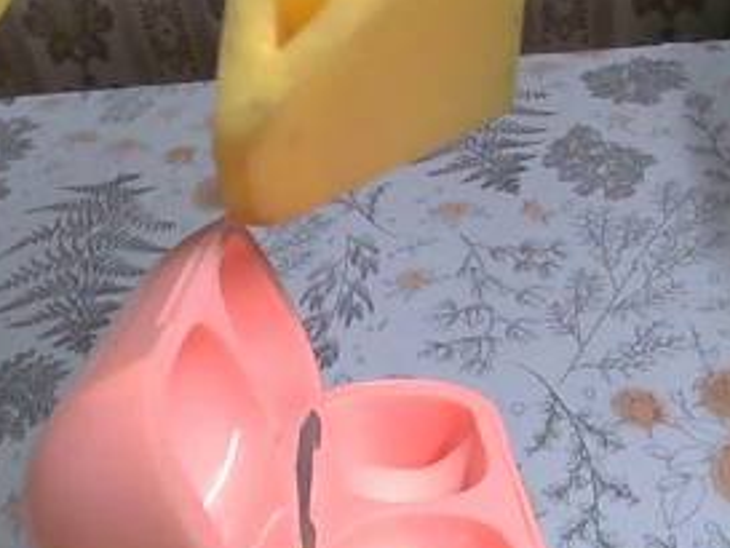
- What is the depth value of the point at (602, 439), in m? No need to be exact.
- Looks like 0.40 m.
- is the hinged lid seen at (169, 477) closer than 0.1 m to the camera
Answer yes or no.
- yes
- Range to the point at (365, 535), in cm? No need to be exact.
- Somewhere near 8 cm.
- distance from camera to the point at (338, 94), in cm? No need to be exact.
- Roughly 9 cm from the viewpoint.
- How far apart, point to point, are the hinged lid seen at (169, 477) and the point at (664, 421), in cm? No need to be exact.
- Around 37 cm, point to point.
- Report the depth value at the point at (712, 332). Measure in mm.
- It's roughly 441 mm from the lens.
